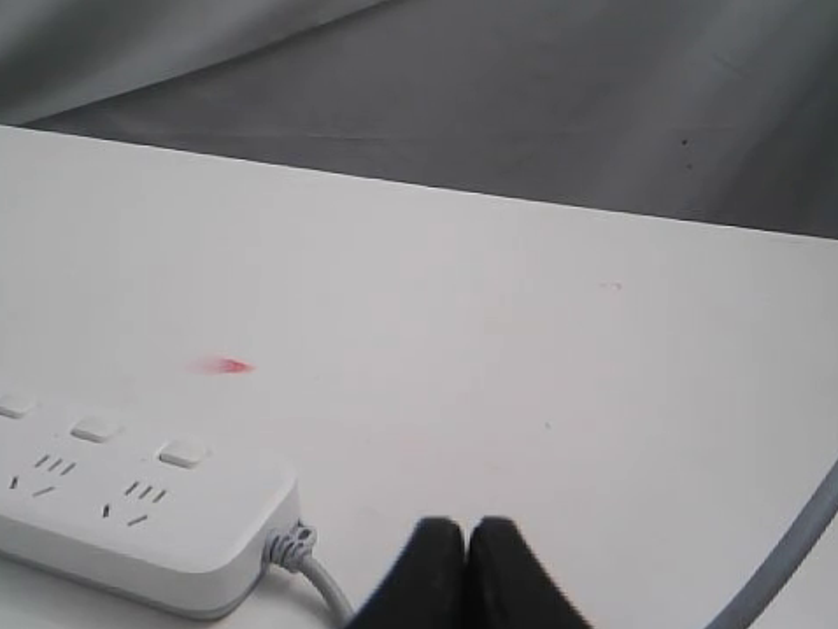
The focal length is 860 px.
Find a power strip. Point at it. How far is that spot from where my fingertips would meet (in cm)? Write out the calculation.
Where the fingertips would meet: pixel (465, 624), depth ≈ 12.0 cm
Power strip: pixel (153, 515), depth ≈ 33.0 cm
Ahead = object depth - fingertip depth = 33.0 - 12.0 = 21.0 cm
Right of the fingertips ≈ -11.6 cm
Down from the fingertips ≈ 1.8 cm
Total distance = √(ahead² + right² + down²) = √(21.0² + (-11.6)² + 1.8²) = 24.1 cm
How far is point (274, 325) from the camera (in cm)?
50.7
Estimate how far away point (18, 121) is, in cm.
129.8
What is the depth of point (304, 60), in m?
1.20
